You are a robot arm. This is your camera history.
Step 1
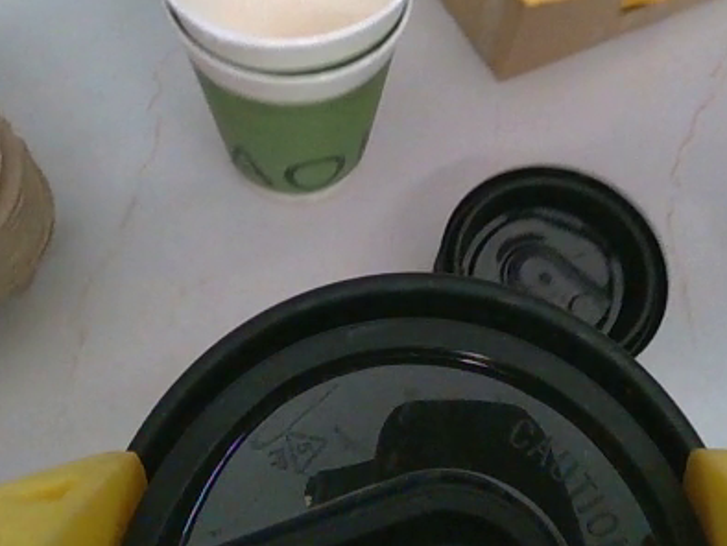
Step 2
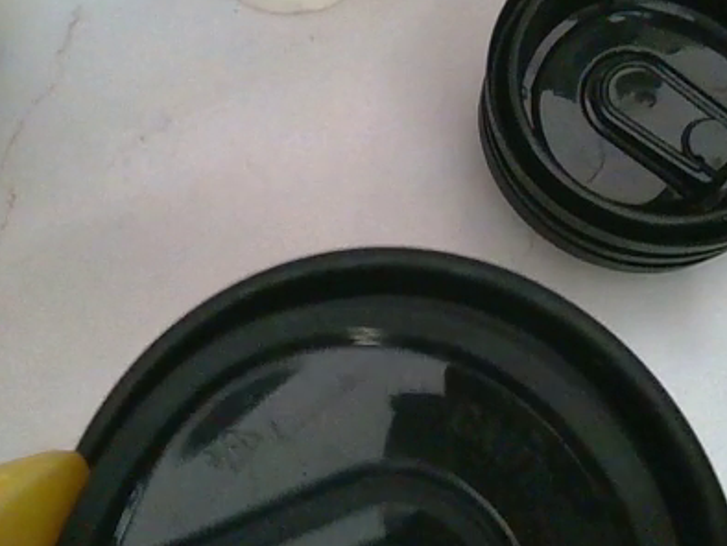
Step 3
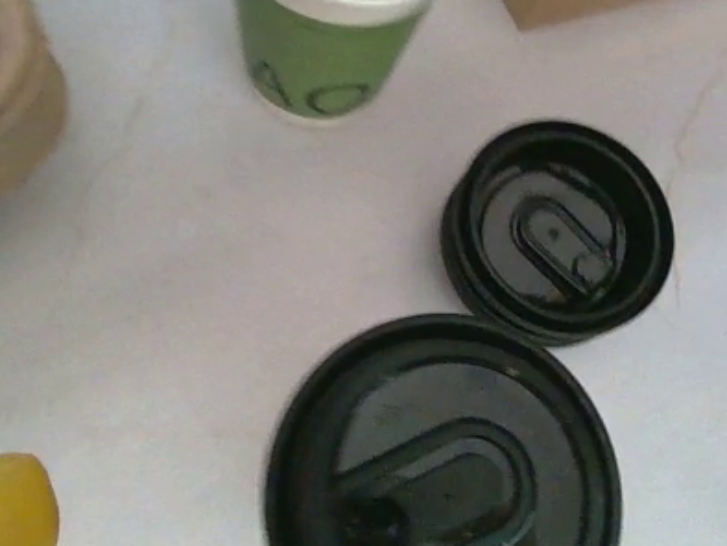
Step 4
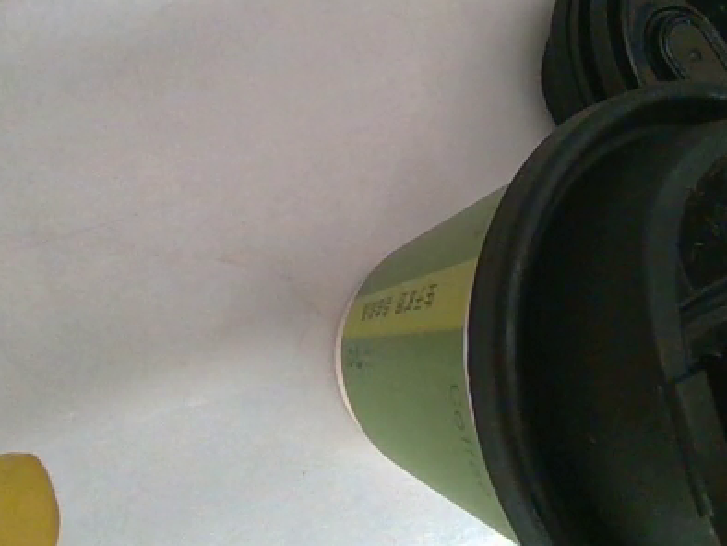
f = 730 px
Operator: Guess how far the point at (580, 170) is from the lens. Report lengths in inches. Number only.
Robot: 4.0
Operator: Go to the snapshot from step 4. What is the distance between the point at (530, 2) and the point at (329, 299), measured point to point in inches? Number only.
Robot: 4.9
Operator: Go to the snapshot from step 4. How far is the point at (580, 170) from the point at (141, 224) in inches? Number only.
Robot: 4.8
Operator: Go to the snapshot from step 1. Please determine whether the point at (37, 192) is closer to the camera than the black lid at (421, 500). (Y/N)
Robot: N
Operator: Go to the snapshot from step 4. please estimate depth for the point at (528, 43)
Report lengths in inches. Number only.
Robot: 9.2
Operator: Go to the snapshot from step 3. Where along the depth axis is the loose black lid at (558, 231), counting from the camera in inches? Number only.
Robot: 11.7
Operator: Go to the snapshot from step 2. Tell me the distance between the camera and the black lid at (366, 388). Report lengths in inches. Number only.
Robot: 4.1
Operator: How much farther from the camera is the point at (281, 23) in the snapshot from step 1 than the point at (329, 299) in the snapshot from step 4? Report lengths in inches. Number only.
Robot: 3.1
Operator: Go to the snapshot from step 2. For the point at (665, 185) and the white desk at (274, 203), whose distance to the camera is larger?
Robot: white desk at (274, 203)
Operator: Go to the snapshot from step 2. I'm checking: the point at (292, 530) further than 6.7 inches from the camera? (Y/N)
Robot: N
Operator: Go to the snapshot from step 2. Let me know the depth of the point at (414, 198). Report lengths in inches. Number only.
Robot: 8.8
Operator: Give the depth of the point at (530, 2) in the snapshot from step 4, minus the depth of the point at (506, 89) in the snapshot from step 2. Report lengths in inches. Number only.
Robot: 2.2
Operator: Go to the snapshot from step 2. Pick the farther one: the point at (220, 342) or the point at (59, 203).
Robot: point at (59, 203)
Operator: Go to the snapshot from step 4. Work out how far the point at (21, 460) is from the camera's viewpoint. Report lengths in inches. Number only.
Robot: 3.7
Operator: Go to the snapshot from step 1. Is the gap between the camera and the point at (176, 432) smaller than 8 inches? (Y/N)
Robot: Y
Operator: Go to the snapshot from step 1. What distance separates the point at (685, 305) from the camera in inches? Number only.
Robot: 12.9
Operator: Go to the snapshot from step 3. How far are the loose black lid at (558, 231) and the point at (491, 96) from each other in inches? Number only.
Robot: 3.5
